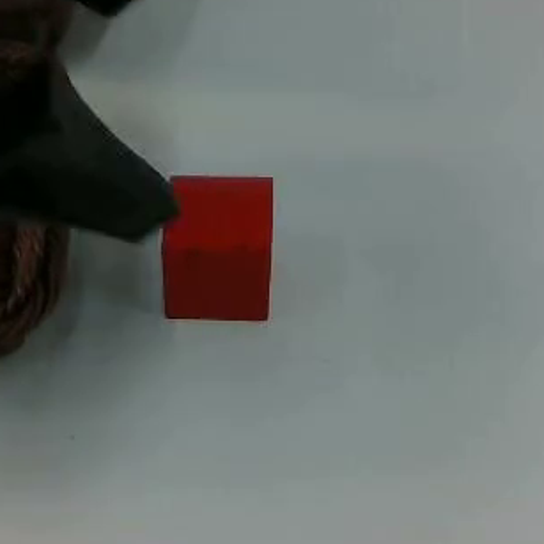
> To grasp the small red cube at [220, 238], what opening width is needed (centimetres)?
Around 4.6 cm across.
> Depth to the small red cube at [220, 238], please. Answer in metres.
The small red cube at [220, 238] sits about 0.472 m away.
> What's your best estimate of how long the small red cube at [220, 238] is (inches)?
It's about 2.6 in long.
